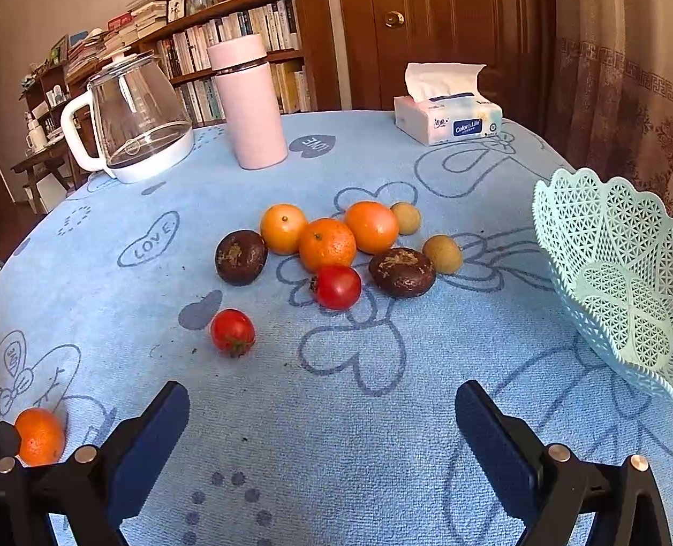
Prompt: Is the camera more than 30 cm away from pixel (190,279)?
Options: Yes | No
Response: No

